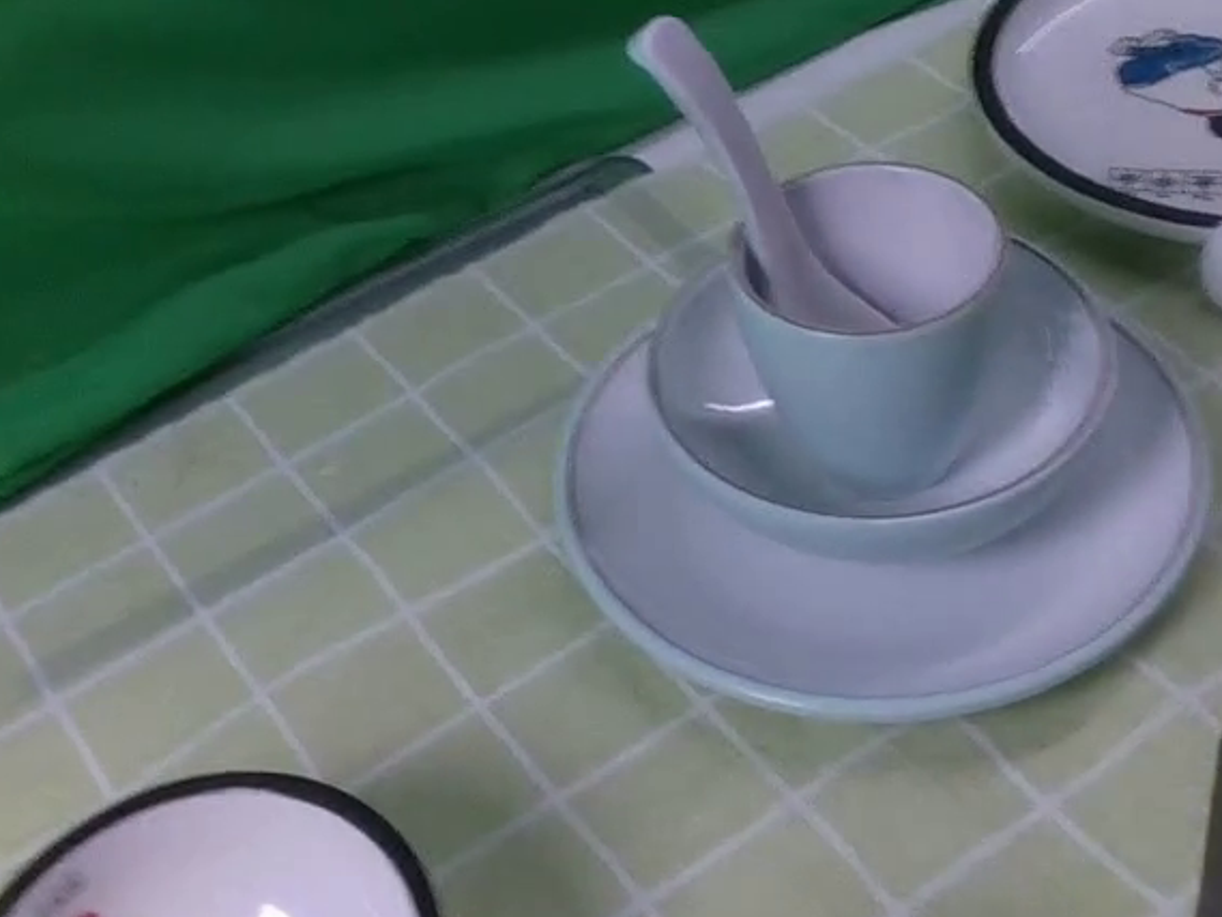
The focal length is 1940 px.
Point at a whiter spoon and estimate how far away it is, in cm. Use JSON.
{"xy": [664, 46], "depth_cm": 49.5}
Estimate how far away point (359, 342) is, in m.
0.647
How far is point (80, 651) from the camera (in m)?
0.565
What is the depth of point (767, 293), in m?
0.512
